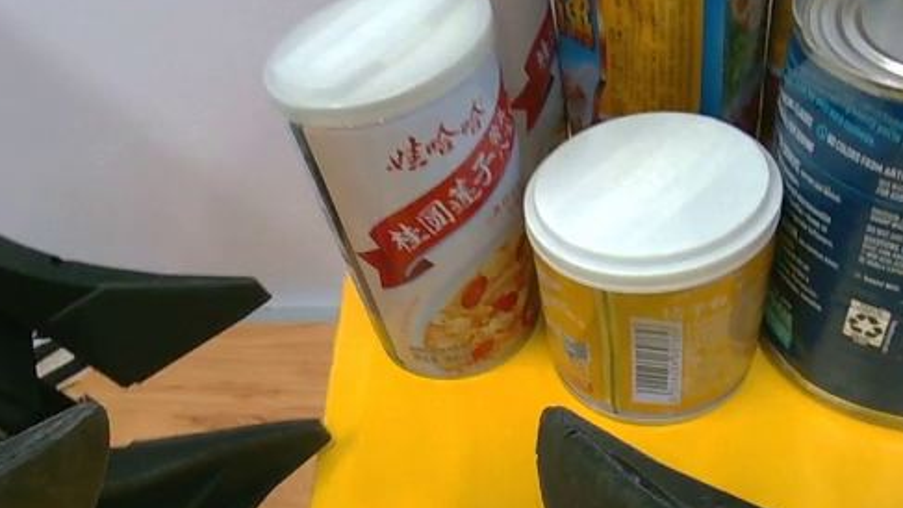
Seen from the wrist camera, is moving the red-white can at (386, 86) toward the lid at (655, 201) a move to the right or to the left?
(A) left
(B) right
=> B
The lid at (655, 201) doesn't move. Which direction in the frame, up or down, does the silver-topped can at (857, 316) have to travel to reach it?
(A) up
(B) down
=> A
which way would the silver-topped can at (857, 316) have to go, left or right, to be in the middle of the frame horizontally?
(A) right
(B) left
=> B
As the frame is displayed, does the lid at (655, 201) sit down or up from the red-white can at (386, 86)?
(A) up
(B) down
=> B
